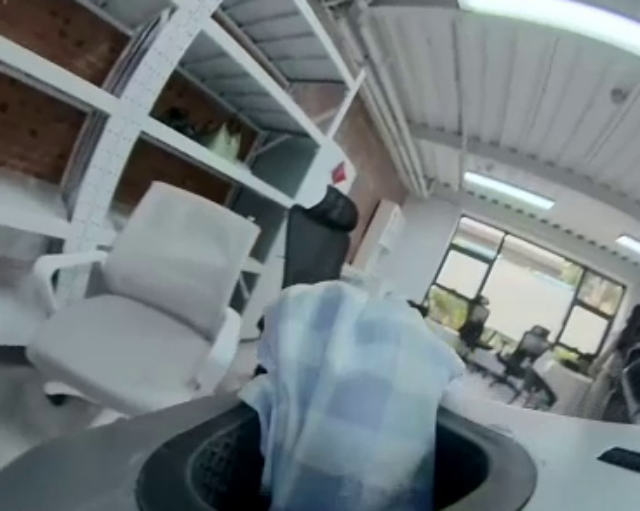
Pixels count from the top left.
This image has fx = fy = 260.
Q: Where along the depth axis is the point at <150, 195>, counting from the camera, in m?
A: 0.899
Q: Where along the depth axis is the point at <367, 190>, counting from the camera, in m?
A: 3.841
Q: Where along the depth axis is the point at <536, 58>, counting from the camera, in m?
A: 1.439
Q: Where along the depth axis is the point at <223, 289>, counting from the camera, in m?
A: 0.939
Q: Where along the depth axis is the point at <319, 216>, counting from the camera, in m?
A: 1.344
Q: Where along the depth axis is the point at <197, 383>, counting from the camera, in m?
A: 0.706
